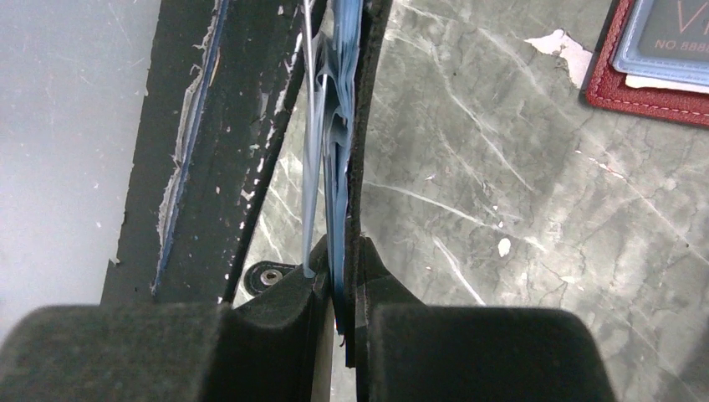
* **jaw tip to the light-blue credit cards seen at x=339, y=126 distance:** 2.9 inches
